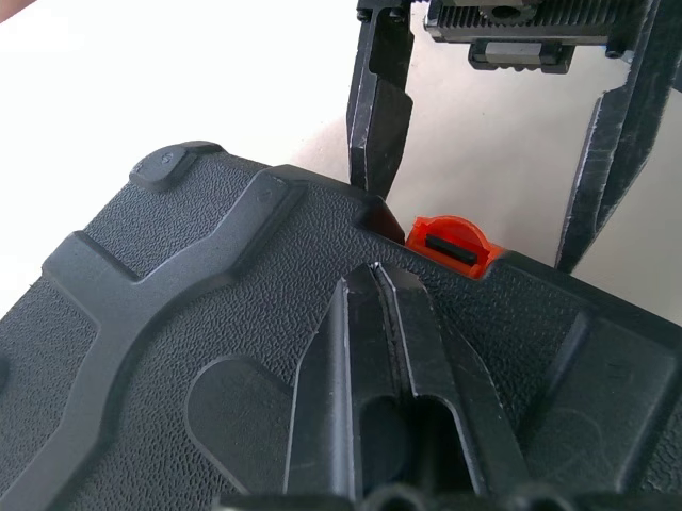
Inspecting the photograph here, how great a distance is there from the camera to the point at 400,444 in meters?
0.056

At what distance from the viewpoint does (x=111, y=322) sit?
12.5 cm

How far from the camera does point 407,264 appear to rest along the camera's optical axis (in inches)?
4.29

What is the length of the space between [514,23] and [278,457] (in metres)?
0.129

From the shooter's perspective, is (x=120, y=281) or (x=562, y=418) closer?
(x=562, y=418)

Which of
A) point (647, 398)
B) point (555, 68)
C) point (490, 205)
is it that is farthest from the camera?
point (490, 205)

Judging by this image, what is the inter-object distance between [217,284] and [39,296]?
7.6 cm

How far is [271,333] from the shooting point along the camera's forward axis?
109 millimetres

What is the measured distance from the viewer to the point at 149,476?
0.329 feet

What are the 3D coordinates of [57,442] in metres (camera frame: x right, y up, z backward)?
(-0.076, -0.050, -0.111)

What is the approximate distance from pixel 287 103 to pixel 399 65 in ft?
0.358

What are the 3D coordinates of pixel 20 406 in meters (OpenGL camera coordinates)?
(-0.097, -0.045, -0.125)

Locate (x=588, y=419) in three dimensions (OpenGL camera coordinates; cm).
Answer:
(4.8, -3.2, -8.1)

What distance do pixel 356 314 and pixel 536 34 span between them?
0.102 metres

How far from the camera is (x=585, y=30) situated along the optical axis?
110 millimetres

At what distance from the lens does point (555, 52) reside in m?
0.120

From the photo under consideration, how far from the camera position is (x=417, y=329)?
0.068m

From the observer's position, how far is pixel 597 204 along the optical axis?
0.104 meters

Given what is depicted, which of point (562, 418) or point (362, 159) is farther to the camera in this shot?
point (362, 159)

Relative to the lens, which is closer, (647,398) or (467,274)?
(647,398)

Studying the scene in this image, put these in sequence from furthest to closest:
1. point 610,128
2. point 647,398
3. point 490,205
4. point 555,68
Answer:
point 490,205, point 555,68, point 610,128, point 647,398

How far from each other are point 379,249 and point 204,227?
59 mm

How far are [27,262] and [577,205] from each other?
0.276 metres
